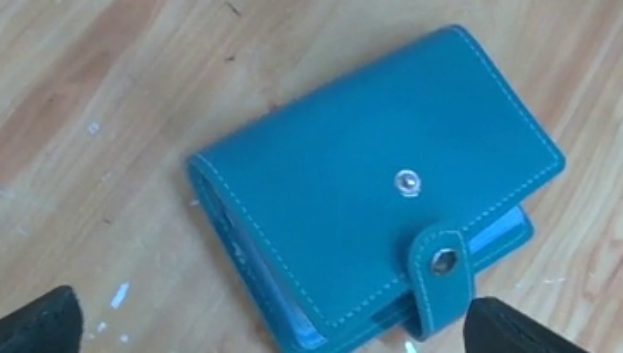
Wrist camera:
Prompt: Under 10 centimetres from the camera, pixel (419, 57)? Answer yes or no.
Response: no

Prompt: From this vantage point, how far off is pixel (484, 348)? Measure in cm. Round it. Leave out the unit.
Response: 14

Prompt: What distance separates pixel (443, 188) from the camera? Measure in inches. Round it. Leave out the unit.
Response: 9

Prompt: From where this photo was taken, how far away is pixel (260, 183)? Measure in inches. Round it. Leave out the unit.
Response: 9

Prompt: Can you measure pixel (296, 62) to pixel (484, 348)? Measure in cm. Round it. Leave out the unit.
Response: 15

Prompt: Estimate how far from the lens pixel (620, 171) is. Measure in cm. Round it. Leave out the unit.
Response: 30

